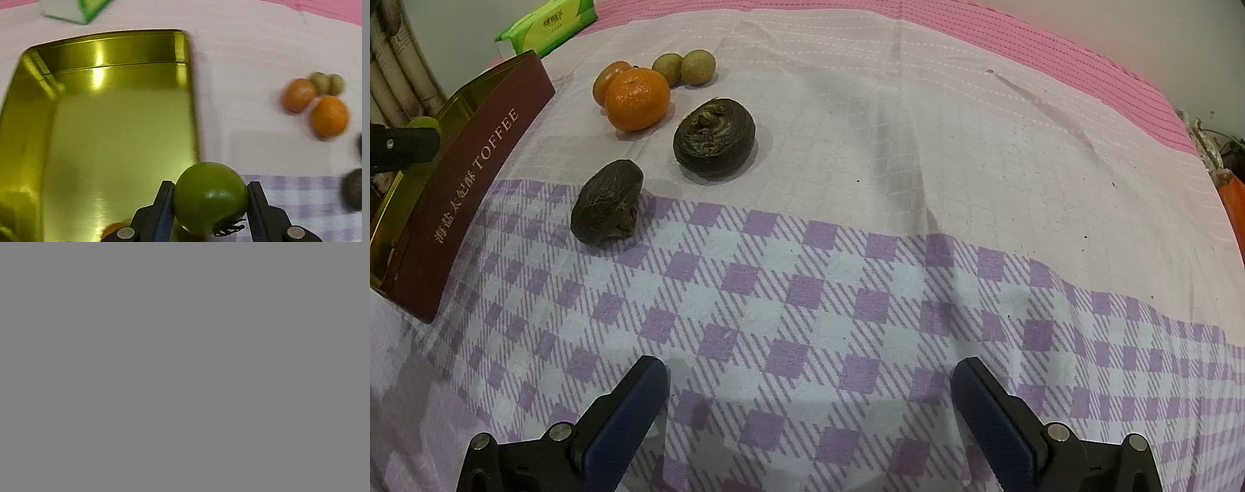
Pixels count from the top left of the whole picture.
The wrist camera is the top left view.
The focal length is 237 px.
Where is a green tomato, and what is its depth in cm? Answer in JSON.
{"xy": [208, 196], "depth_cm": 10.0}
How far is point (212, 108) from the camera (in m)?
0.225
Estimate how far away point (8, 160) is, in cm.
15.3
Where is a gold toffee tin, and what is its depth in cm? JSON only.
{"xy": [90, 112], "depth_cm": 20.7}
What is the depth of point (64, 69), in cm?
21.8
